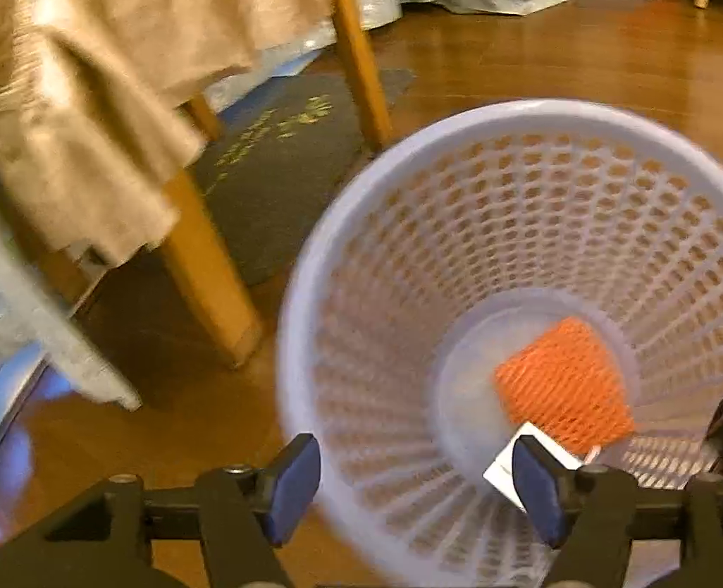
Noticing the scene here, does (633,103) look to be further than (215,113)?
No

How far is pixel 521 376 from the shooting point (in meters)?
0.35

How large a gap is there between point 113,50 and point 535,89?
0.74 meters

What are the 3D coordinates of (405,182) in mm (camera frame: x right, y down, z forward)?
(23, -59, 276)

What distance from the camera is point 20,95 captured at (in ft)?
0.99

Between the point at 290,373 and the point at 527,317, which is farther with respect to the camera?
the point at 527,317

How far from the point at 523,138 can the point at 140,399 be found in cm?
46.7

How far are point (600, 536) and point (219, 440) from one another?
0.45 meters

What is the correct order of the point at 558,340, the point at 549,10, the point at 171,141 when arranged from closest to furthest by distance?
1. the point at 171,141
2. the point at 558,340
3. the point at 549,10

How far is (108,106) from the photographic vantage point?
0.28 m

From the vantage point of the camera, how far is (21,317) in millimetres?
424

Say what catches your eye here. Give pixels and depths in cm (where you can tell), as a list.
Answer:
- dark mat (276, 151): 82.6 cm
- white scrap (502, 467)
- orange net (562, 381)
- wooden chair (354, 33): 61.3 cm
- lavender mesh basket (543, 167)

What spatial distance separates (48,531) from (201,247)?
1.295 feet

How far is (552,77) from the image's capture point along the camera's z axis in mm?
839

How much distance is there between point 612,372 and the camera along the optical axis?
0.33 metres

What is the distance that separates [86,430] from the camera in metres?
0.52

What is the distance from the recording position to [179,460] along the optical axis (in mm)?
466

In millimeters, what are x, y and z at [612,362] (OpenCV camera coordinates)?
(169, 46, 327)
